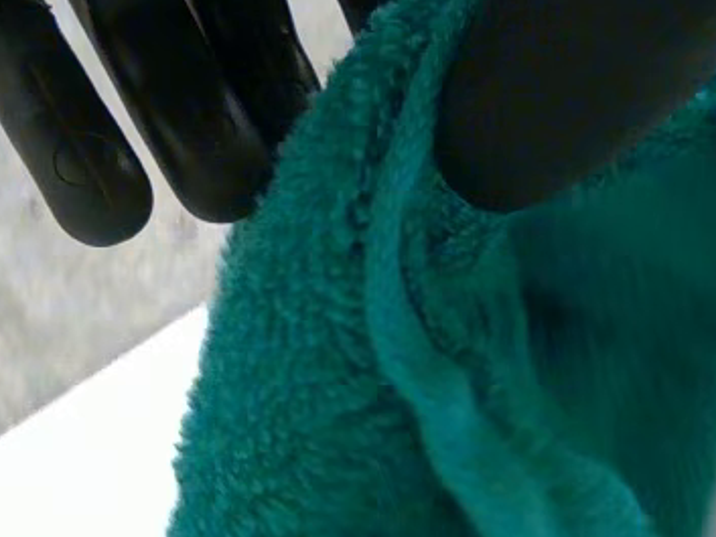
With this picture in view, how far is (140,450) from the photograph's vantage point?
493mm

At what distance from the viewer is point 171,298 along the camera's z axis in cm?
71.6

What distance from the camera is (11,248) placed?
626mm

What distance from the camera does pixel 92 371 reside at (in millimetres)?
673

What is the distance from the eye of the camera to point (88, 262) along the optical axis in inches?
26.23

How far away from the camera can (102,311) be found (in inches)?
26.60

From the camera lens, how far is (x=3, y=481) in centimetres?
53.6

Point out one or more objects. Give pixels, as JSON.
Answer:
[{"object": "cloth", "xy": [475, 507]}]
